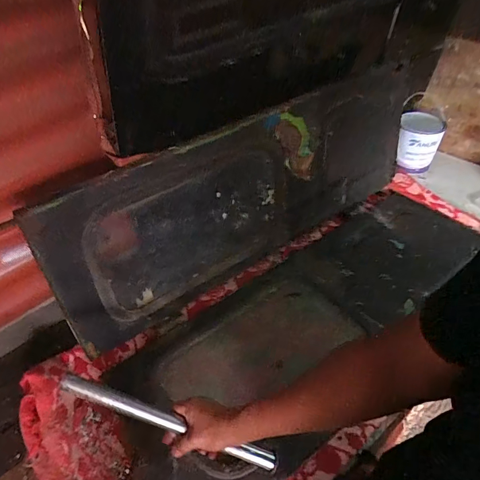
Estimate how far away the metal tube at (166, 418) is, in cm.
54.5
